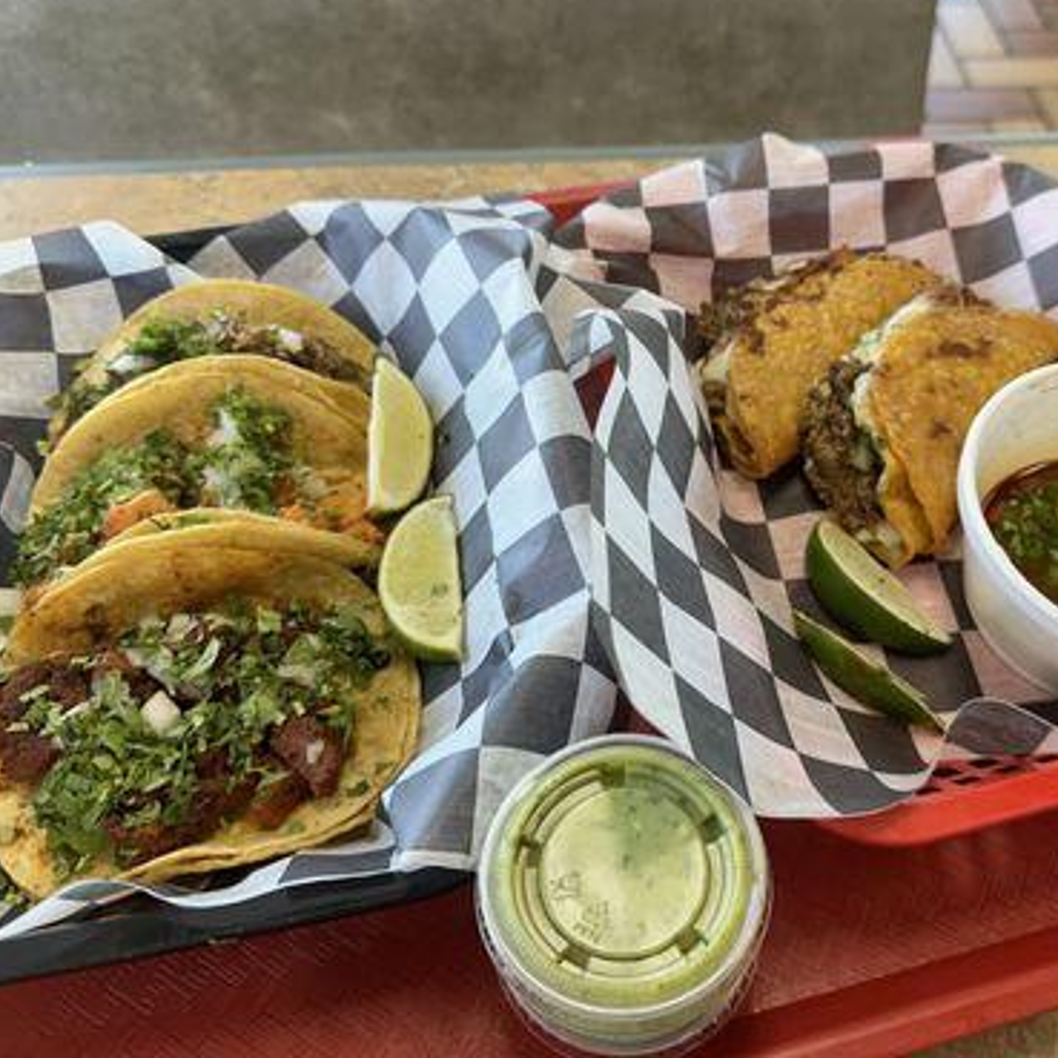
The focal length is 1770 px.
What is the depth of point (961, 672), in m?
0.542
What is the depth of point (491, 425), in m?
0.542
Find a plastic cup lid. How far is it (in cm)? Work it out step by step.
Pixel: (623, 875)
Edges: (491, 907), (758, 844)
Size in pixels = √((758 - 491)² + (907 - 844)²) = 274 px
Physical size ≈ 6.8 cm
Distance from the camera = focal length × physical size / size in pixels = 1770 × 6.8 / 274 = 43.9 cm
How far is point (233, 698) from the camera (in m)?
0.504
